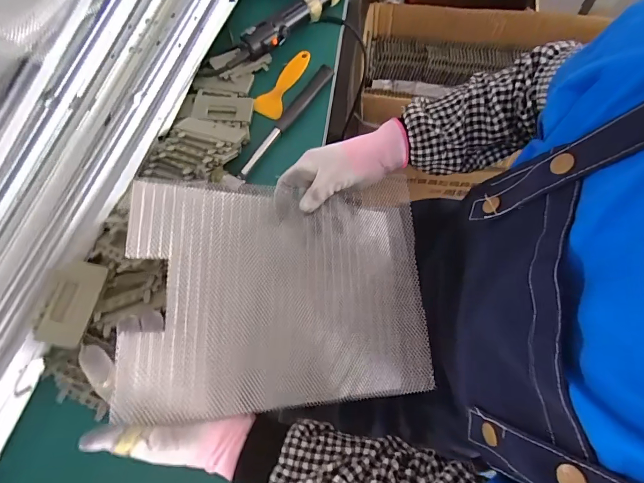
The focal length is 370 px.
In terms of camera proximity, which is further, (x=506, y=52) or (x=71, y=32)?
(x=506, y=52)

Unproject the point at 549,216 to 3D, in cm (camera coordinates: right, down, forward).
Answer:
(16.1, -1.8, 24.9)

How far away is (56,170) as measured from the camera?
0.488 meters

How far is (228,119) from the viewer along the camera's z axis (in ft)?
1.802

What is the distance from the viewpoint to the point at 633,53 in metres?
0.207

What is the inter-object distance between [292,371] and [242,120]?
0.357m

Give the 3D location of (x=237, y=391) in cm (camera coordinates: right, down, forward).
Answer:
(-8.7, 15.7, 39.4)

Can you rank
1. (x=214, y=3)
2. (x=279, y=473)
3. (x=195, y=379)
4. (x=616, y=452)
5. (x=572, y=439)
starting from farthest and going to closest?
(x=214, y=3) > (x=195, y=379) > (x=279, y=473) > (x=572, y=439) > (x=616, y=452)

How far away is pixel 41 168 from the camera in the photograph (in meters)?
0.483

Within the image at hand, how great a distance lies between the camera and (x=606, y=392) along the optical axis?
18.6cm

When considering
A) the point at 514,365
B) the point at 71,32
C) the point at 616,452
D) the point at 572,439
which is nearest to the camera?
the point at 616,452

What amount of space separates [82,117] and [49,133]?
0.141ft

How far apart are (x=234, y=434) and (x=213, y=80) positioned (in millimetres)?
481

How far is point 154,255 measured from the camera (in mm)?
406

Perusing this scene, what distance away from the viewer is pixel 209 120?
21.67 inches

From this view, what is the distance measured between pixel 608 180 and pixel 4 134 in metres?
0.607

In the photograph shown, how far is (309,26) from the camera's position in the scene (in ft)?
1.971

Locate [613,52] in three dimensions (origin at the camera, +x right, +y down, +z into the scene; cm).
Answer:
(19.0, -12.3, 22.6)

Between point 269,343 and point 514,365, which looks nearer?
point 514,365

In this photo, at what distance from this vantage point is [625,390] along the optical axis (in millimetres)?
177

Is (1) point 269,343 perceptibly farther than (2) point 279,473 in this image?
Yes

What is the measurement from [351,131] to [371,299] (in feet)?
1.405

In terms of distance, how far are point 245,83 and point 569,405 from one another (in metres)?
0.569
